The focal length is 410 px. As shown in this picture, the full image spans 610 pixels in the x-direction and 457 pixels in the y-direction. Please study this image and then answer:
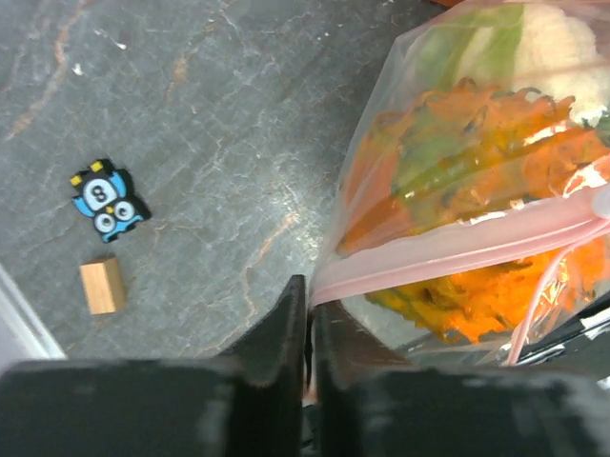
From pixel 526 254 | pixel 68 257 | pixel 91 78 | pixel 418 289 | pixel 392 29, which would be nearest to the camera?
pixel 526 254

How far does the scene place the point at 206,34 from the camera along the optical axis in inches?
14.38

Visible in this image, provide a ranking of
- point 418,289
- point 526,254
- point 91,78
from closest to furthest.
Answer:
point 526,254 < point 418,289 < point 91,78

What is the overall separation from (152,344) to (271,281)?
0.14 m

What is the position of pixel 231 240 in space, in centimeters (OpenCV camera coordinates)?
(-7.1, 1.1, 39.9)

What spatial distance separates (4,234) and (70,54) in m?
0.19

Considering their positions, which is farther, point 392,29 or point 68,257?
point 68,257

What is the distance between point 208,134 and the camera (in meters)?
0.38

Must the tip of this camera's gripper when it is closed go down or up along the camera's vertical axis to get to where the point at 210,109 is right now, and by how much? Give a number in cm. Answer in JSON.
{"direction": "up", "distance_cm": 12.7}

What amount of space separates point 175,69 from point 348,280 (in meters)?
0.32

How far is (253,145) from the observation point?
380mm

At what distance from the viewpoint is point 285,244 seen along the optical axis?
0.40 metres

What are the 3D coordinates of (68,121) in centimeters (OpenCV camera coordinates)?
(-22.3, -10.1, 39.0)

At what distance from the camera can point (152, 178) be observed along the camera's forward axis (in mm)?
394

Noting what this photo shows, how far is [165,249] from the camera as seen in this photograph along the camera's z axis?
40.7cm

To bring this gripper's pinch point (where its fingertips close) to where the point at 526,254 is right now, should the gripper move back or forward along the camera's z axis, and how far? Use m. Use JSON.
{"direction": "back", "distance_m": 0.042}

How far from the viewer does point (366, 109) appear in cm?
36.1

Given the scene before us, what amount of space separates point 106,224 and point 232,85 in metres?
0.17

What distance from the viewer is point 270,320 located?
0.10 metres

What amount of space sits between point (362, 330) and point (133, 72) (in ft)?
1.21

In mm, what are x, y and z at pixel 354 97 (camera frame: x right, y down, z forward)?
(44, -116, 365)

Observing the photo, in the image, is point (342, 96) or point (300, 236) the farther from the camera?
point (300, 236)

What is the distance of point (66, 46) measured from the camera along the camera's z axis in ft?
1.24

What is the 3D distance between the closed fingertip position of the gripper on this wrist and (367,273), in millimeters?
33

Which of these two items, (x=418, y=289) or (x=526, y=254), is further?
(x=418, y=289)

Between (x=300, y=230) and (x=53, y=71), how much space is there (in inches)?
10.67

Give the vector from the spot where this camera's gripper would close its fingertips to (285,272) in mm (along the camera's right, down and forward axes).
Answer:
(-20, 24, 252)
